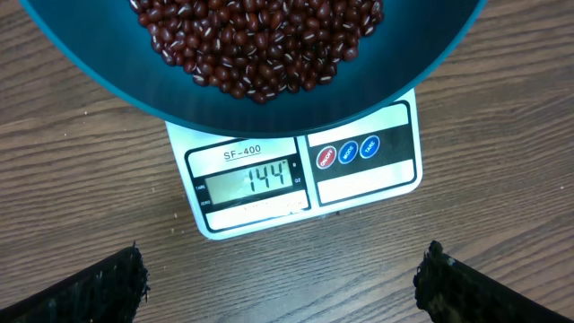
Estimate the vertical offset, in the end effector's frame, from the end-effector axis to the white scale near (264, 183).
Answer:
Down by 2.1 centimeters.
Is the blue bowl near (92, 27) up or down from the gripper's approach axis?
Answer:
Up.
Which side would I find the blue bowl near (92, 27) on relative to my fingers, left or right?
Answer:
Left.
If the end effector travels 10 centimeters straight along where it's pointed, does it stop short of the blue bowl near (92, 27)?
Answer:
No.
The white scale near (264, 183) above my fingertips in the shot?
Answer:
Yes.
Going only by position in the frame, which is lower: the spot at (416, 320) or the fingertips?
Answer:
The spot at (416, 320).
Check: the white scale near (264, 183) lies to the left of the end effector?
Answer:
Yes.
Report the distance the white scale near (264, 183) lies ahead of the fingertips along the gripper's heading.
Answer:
Approximately 8.9 centimeters.
